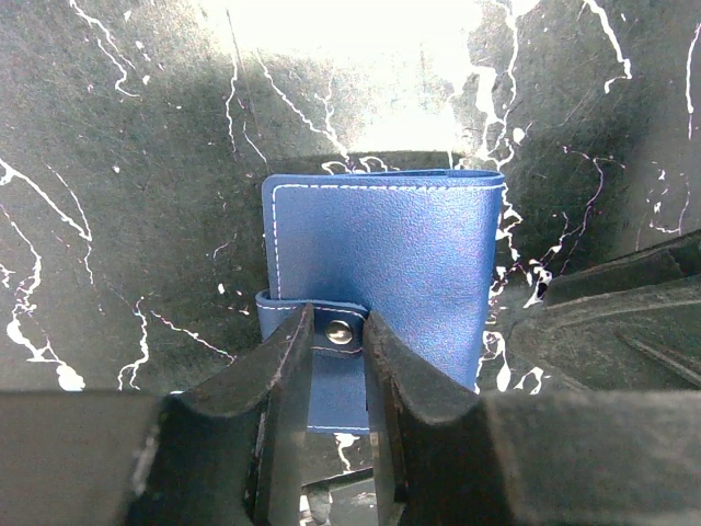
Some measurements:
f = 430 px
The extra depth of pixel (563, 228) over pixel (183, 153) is 3.3 cm.
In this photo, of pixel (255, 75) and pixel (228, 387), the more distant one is pixel (255, 75).
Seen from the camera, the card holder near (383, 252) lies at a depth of 14.0 cm.
